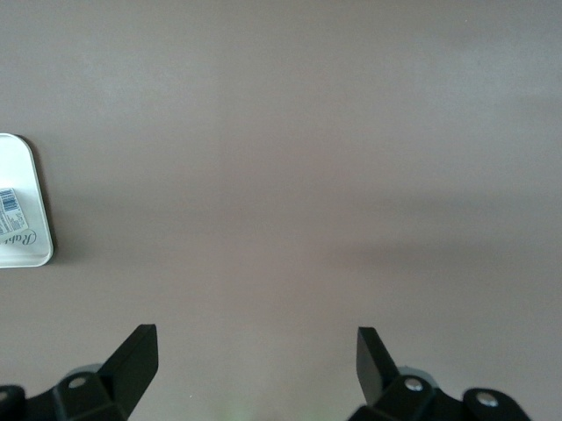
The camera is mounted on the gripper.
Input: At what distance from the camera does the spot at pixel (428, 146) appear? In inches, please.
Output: The camera is 20 inches from the spot at pixel (428, 146).
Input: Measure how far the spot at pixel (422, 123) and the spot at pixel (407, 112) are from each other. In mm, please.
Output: My estimate is 30 millimeters.
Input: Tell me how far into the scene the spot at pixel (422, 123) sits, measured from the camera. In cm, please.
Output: It's 51 centimeters away.
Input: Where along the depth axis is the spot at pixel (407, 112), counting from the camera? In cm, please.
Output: Its depth is about 51 centimeters.
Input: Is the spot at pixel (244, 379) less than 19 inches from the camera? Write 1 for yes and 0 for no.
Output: 0
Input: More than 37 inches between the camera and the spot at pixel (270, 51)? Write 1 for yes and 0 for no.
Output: 0
